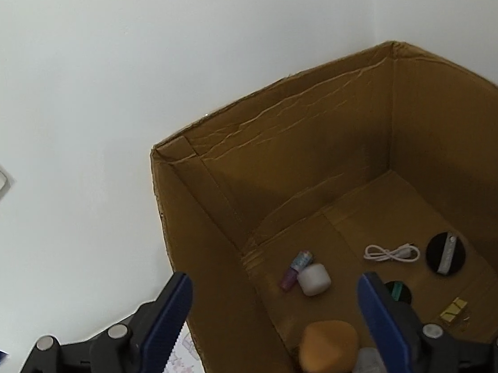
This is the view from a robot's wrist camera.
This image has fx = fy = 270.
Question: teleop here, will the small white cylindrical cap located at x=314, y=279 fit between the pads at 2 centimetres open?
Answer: no

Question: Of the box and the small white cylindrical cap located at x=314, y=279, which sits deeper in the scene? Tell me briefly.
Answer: I'd go with the box.

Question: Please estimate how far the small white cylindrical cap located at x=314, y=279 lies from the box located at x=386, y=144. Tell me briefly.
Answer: Roughly 20.5 centimetres in a straight line.

